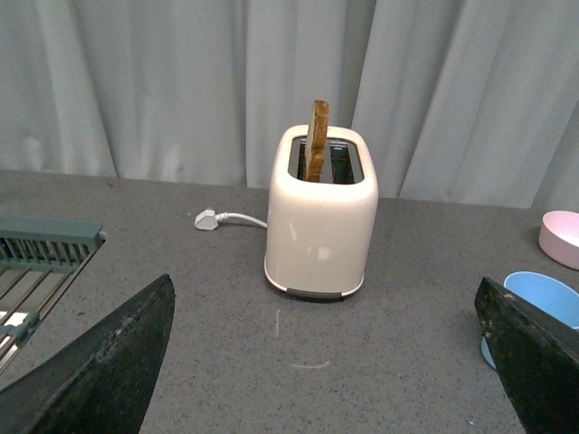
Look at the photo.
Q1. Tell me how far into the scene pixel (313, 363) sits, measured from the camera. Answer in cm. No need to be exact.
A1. about 40 cm

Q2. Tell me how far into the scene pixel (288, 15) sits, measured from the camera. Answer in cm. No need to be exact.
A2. about 57 cm

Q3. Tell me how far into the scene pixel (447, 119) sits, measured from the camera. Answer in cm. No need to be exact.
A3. about 63 cm

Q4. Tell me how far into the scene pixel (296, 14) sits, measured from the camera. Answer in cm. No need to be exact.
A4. about 57 cm

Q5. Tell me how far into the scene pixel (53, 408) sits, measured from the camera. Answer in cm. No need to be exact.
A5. about 6 cm

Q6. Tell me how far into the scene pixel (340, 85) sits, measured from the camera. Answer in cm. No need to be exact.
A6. about 62 cm

